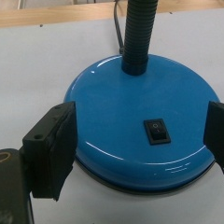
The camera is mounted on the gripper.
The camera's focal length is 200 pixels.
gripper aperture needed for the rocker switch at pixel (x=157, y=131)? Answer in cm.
1.4
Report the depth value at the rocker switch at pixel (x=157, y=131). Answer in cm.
14.6
